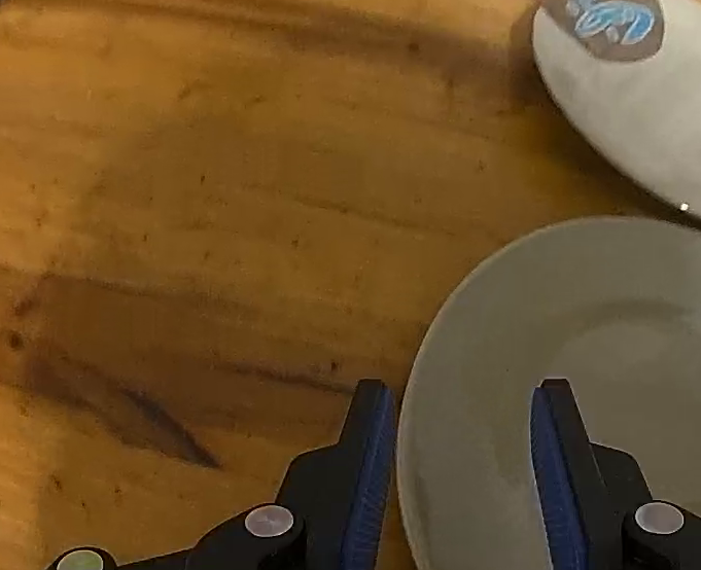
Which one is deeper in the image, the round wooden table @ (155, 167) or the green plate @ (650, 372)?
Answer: The round wooden table
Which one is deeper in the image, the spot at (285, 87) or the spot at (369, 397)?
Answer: The spot at (285, 87)
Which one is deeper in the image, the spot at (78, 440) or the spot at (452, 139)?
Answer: The spot at (452, 139)
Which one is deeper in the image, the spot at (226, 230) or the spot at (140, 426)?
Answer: The spot at (226, 230)
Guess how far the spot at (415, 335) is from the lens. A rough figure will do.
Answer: 18 cm
